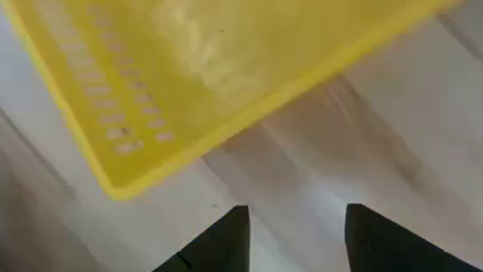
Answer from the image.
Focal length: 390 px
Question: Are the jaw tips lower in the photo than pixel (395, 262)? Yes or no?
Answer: no

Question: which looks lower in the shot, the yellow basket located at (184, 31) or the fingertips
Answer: the fingertips

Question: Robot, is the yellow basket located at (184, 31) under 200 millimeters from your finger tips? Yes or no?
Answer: yes

